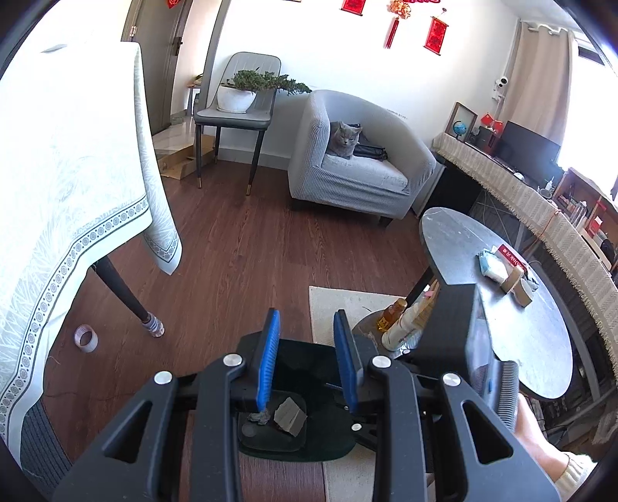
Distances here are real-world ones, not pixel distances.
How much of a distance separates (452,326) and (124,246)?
3.558 feet

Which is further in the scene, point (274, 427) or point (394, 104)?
point (394, 104)

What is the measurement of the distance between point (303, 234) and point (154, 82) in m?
2.111

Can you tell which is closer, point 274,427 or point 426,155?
point 274,427

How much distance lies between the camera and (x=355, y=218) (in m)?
1.386

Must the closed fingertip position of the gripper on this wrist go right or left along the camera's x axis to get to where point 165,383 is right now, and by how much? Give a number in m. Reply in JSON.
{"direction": "left", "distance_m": 0.049}

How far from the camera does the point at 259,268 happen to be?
2.976 feet

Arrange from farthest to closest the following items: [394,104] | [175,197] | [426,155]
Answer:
[394,104] > [175,197] > [426,155]

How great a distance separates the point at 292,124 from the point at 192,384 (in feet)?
5.471

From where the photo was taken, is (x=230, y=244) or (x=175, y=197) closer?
(x=230, y=244)

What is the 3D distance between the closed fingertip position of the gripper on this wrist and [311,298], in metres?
0.741

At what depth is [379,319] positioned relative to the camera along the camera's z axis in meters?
0.652

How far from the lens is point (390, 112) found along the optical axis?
4.255ft

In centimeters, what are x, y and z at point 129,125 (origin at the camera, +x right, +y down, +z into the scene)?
(-23.1, -17.0, 20.9)

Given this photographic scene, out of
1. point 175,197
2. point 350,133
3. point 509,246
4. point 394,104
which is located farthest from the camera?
point 394,104

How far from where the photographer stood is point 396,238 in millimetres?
1358

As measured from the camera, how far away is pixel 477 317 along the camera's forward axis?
10.8 cm

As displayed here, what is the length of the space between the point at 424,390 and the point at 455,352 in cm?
2.9

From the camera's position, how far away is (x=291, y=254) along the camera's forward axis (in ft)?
3.326

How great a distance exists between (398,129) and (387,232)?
25.46 inches

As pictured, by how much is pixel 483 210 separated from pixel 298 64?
1.731m

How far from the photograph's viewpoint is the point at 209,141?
4.617 feet

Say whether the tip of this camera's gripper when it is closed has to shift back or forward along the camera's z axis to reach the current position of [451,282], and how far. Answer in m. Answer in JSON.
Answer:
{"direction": "forward", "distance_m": 0.135}

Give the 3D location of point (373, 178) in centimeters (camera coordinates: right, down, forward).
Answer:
(32.5, -38.0, 108.6)

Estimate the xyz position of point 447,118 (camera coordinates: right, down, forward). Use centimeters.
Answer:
(110.0, -107.3, 137.8)

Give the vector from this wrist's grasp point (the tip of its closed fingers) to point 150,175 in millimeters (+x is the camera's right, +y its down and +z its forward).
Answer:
(-246, -161, 168)

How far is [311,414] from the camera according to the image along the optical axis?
20.33 inches
